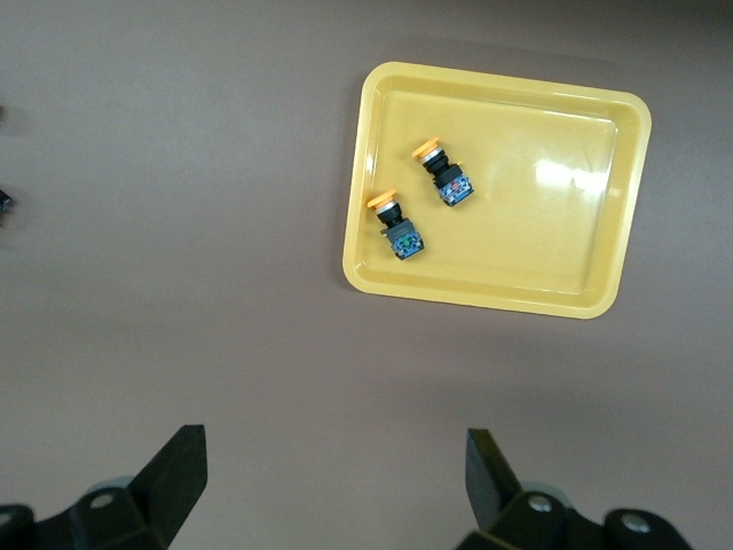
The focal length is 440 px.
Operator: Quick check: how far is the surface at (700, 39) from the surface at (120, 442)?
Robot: 0.882 metres
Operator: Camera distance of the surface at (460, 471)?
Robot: 0.595 metres
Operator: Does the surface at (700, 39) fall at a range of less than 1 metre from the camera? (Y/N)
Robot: Y
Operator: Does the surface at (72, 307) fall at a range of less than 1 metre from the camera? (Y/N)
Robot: Y
